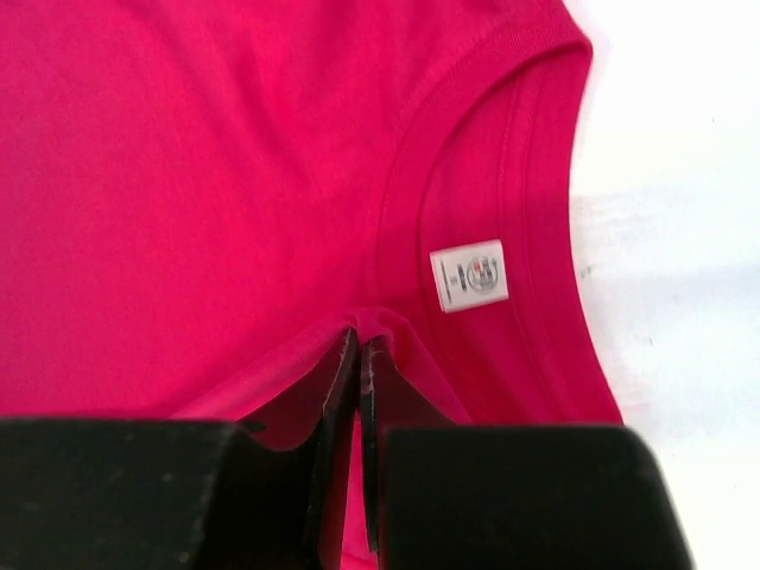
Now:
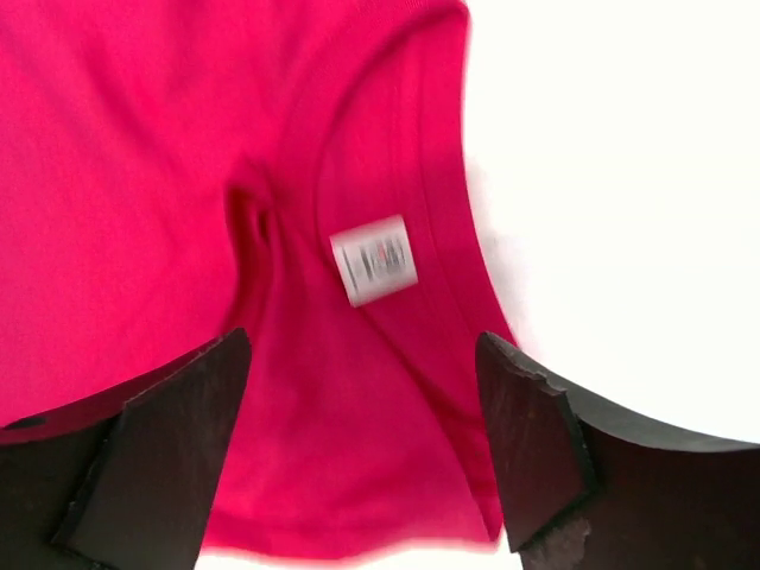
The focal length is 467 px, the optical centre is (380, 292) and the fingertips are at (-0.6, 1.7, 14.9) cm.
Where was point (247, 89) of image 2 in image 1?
[372, 106]
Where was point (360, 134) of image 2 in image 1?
[471, 155]
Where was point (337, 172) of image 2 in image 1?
[445, 190]
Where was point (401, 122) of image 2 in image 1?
[512, 150]
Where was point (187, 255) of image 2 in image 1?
[297, 255]
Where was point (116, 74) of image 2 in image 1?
[260, 83]
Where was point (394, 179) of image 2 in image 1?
[499, 203]
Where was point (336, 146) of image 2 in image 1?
[447, 164]
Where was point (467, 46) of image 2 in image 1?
[587, 82]
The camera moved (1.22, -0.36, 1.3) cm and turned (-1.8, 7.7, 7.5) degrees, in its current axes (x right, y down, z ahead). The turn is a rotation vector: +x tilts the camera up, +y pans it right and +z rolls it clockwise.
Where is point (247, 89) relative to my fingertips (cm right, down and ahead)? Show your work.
In image 1: (372, 106)
Lens distortion: small
With the camera's turn undone = (372, 106) rotated by (1.8, -7.7, -7.5) degrees = (282, 93)
Shift in x = 282 − 247 = 35 px
Pixels from centre = 282 − 380 = -98 px
Depth = (focal length × move right − pixels from centre × move ahead) / shift = (467 × 1.22 − (-98) × 1.3) / 35 = (569.74 − (-127.4)) / 35 = 697.14 / 35 = 19.9 cm
Right of the camera = (x − centre x) × depth / focal length = (247 − 380) × 19.9 / 467 = -5.7 cm
Down from the camera = (y − centre y) × depth / focal length = (89 − 292) × 19.9 / 467 = -8.7 cm
Offset = (right, down, depth) − fingertips = (-5.7, -8.7, 19.9) − (-0.6, 1.7, 14.9) = (-5.1, -10.4, 5.0) cm
Between the fingers? no
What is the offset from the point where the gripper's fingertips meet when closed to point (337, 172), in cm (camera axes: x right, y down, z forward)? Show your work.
In image 1: (445, 190)
Lens distortion: small
With the camera's turn undone = (445, 190) rotated by (1.8, -7.7, -7.5) degrees = (367, 172)
Shift in x = 367 − 337 = 30 px
Pixels from centre = 367 − 380 = -13 px
Depth = (focal length × move right − pixels from centre × move ahead) / shift = (467 × 1.22 − (-13) × 1.3) / 30 = (569.74 − (-16.9)) / 30 = 586.64 / 30 = 19.6 cm
Right of the camera = (x − centre x) × depth / focal length = (337 − 380) × 19.6 / 467 = -1.8 cm
Down from the camera = (y − centre y) × depth / focal length = (172 − 292) × 19.6 / 467 = -5.0 cm
Offset = (right, down, depth) − fingertips = (-1.8, -5.0, 19.6) − (-0.6, 1.7, 14.9) = (-1.2, -6.7, 4.7) cm
Between the fingers? no
